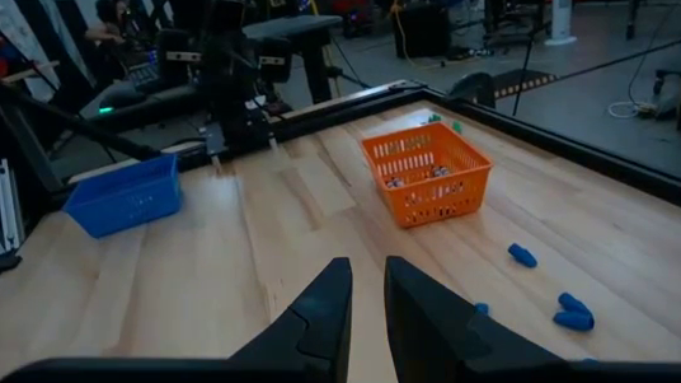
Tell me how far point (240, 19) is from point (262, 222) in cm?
28.1

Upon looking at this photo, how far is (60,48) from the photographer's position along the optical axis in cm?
352.7

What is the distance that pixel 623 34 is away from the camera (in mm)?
4023

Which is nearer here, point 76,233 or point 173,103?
point 76,233

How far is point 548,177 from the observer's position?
478 mm

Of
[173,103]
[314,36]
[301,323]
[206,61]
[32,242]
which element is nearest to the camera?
[301,323]

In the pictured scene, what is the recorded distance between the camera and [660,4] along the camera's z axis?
4147mm

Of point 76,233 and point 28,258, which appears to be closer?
point 28,258

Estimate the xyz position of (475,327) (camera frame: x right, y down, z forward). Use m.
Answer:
(0.023, 0.023, 0.069)

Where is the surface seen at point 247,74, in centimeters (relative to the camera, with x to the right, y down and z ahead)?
(-11.8, -14.7, 52.0)

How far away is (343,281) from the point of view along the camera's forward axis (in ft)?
0.292

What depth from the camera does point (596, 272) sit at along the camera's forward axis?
0.335 meters

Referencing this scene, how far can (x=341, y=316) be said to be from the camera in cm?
7.3

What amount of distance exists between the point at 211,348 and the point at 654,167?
1.503 ft

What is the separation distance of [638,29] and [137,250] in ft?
16.220

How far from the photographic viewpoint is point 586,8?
5377mm

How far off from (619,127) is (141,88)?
252.7 cm

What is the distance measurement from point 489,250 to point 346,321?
338 millimetres

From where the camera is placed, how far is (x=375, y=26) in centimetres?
504.6

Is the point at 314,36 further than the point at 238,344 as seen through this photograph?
Yes

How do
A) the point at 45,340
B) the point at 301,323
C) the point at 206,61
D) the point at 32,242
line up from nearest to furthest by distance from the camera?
the point at 301,323, the point at 45,340, the point at 206,61, the point at 32,242

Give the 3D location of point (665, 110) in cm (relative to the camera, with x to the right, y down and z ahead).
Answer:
(186.7, -46.7, 244.2)

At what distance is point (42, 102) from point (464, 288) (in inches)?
26.73
